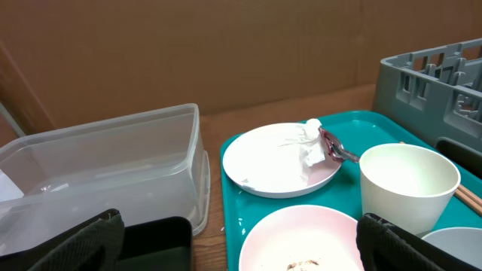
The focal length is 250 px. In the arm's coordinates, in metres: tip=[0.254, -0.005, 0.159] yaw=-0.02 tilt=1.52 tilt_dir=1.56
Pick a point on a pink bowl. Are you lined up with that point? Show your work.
Pink bowl: at (306, 232)
Going straight down, the gripper lands: below the picture
Gap right in the picture: about 0.046 m
Gap up in the picture: about 0.105 m
Picture right, in the arm's axes = (cos(yaw), sin(yaw)) = (cos(-0.02), sin(-0.02)) = (1.000, -0.020)
Picture up, in the arm's axes = (-sin(yaw), cos(yaw)) = (0.020, 1.000)
Move = gap right * picture right + gap up * picture up = 0.046 * (1.000, -0.020) + 0.105 * (0.020, 1.000) = (0.048, 0.104) m
New position = tip + move = (0.254, -0.005) + (0.048, 0.104) = (0.302, 0.099) m
Distance to move = sqrt(0.048^2 + 0.104^2) = 0.115 m
Lined up (within 0.02 m)? 0.115 >= 0.02, so no
